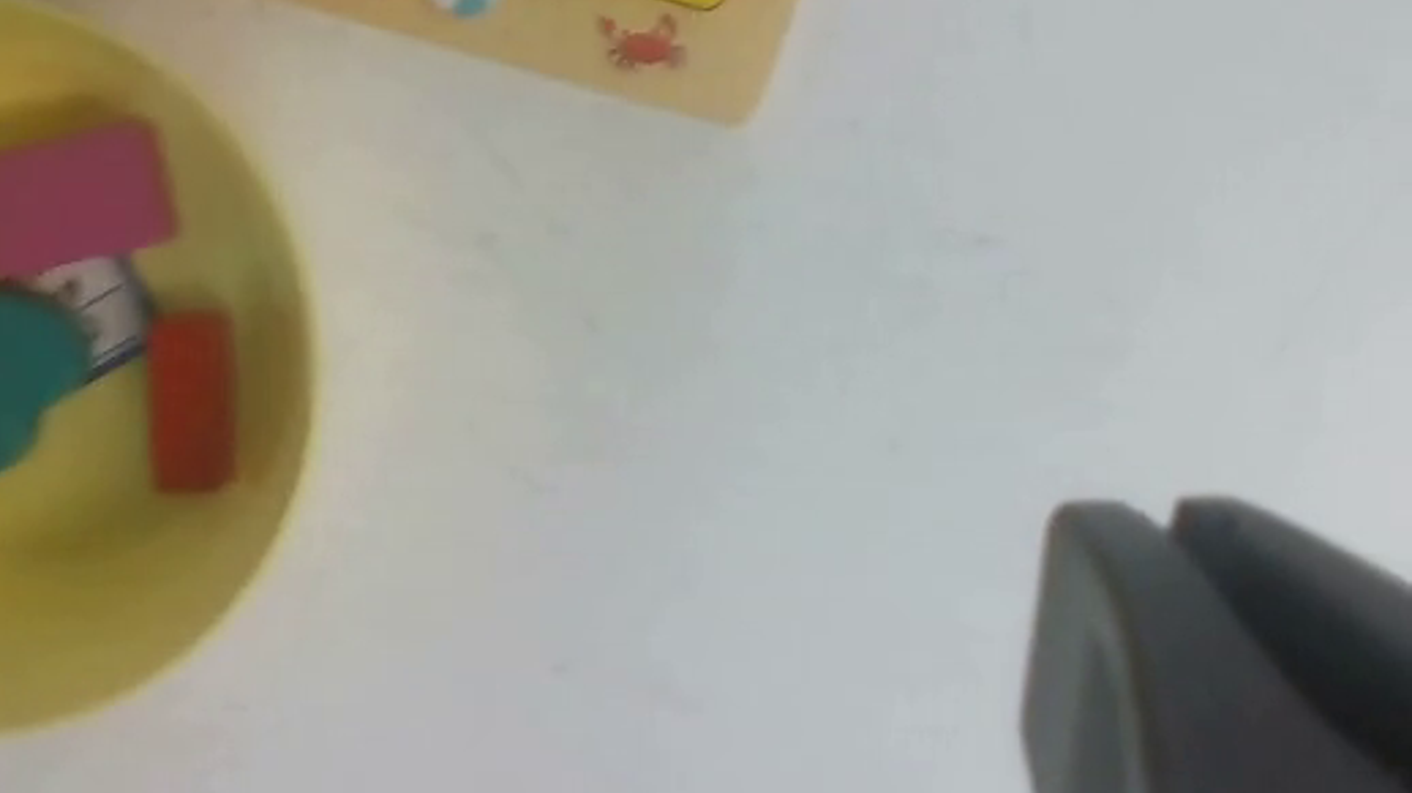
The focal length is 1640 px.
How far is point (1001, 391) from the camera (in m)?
0.297
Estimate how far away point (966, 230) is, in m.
0.294
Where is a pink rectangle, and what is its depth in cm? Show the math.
Pixel: (88, 194)
Edges: (55, 140), (84, 256)
Apparent span = √((84 - 55)² + (256 - 140)²) = 120 px
Real span ≈ 2.1 cm
Depth = focal length × real span / apparent span = 1640 × 2.1 / 120 = 28.7 cm
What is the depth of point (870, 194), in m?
0.295
